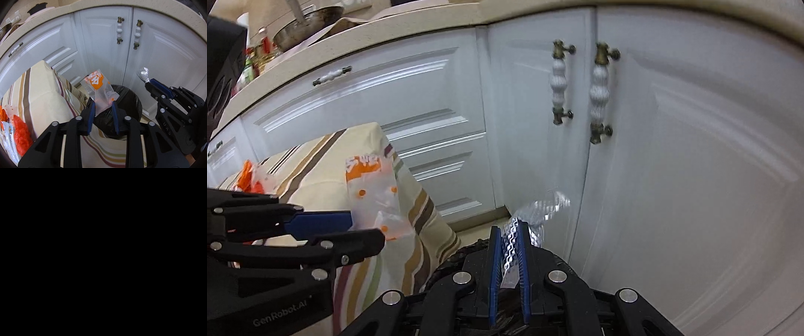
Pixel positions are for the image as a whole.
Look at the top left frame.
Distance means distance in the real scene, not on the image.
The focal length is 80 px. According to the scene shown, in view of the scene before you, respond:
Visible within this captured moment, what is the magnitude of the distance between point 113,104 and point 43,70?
251 mm

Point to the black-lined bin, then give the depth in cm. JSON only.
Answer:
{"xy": [128, 98], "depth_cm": 42.3}

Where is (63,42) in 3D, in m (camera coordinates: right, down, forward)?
(-0.277, -0.281, 0.441)

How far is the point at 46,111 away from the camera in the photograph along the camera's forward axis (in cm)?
12.5

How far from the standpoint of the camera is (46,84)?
0.171 meters

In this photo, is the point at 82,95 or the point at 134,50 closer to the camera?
the point at 134,50

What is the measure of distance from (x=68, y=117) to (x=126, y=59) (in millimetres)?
342

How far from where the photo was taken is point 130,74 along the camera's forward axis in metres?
0.406

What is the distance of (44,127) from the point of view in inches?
4.09

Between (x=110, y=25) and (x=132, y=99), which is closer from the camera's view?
(x=110, y=25)

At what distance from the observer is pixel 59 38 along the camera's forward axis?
1.316ft

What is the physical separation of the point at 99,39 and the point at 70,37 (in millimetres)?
237

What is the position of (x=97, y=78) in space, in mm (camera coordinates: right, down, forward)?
(-9, -8, 117)

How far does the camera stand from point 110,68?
49.7 centimetres

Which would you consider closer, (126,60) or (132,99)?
(126,60)

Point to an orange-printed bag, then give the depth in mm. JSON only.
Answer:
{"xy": [99, 89], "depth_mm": 119}

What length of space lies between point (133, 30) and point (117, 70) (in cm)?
25.8

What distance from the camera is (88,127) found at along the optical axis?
0.068 meters

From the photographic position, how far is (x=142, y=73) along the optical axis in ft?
0.550
